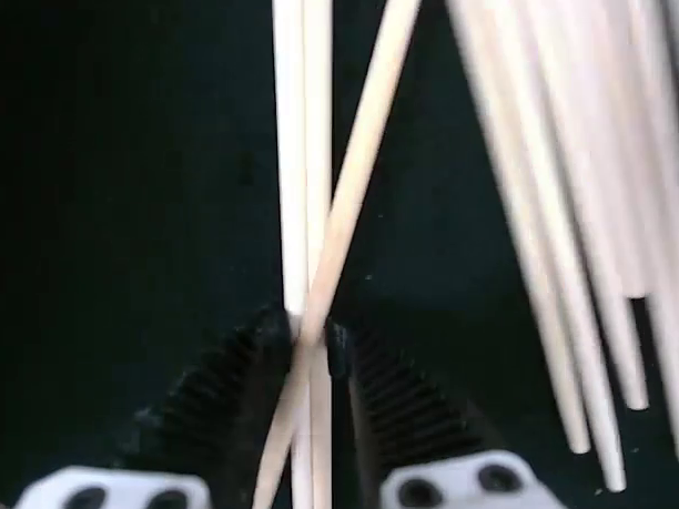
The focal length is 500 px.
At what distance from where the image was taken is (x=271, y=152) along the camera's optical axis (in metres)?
0.112

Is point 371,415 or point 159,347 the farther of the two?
point 159,347

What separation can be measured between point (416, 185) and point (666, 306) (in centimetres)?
7.1

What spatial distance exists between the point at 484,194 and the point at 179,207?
0.070 m

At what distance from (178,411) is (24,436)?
7.9cm

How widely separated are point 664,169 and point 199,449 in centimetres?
11.4

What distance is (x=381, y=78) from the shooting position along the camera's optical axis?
10.3 cm

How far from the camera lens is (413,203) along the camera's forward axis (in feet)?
0.383

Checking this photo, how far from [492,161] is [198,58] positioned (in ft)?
0.221

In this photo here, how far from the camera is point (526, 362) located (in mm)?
133

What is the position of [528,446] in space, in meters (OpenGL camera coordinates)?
(0.053, -0.054, -0.143)

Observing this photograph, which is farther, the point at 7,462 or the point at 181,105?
the point at 7,462

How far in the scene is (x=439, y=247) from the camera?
0.121 metres

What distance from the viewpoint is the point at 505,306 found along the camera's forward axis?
0.416ft

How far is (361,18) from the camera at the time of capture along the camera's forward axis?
10.2 centimetres

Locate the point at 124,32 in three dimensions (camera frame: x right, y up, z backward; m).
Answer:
(-0.044, 0.045, -0.103)

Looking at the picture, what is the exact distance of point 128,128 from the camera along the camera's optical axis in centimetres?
11.0

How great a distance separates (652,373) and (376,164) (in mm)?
93

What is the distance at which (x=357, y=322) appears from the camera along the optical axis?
119 millimetres

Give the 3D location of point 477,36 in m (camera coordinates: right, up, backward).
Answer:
(0.028, 0.045, -0.104)

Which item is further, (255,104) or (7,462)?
(7,462)
